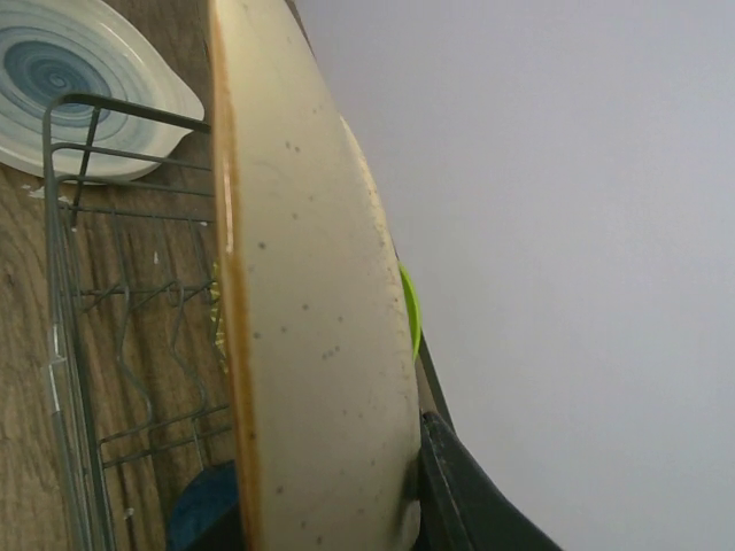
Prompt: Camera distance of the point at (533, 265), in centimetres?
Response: 47.2 cm

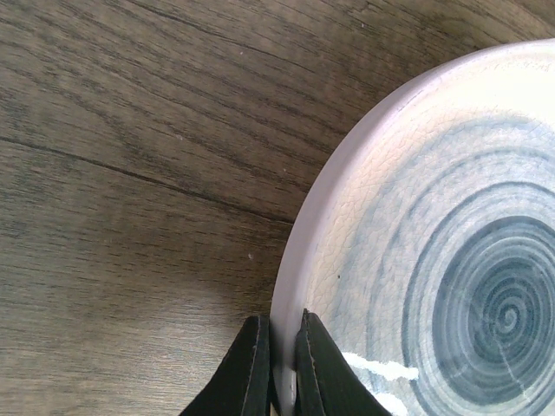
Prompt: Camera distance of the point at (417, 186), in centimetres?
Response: 10.8 cm

